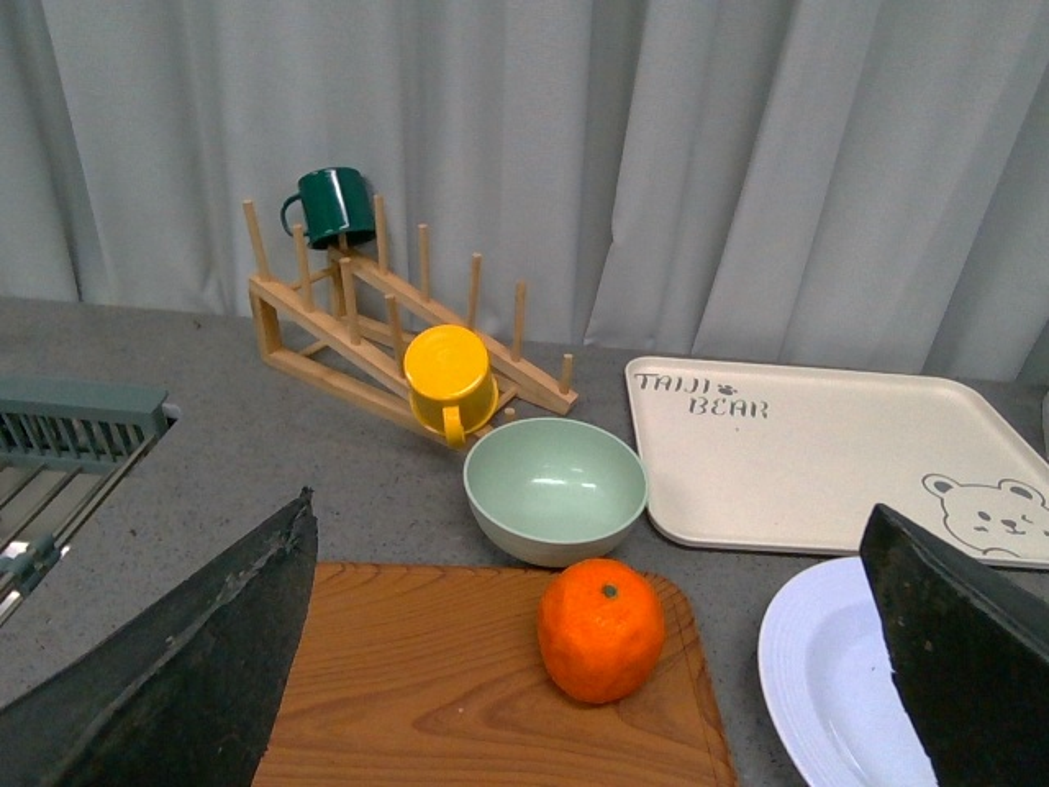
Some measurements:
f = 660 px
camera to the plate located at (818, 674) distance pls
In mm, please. 398
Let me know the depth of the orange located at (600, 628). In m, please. 0.351
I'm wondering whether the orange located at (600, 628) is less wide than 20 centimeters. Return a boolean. True
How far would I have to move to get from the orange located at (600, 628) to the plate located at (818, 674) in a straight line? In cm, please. 15.4
